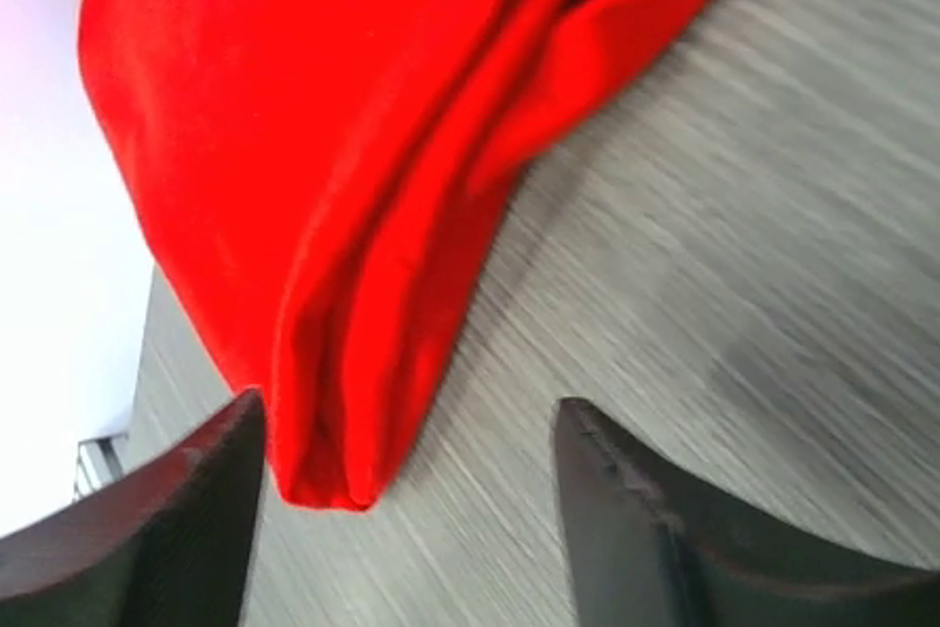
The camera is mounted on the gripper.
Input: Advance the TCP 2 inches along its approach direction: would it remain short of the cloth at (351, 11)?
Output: Yes.
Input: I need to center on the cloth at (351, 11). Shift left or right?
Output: Left.
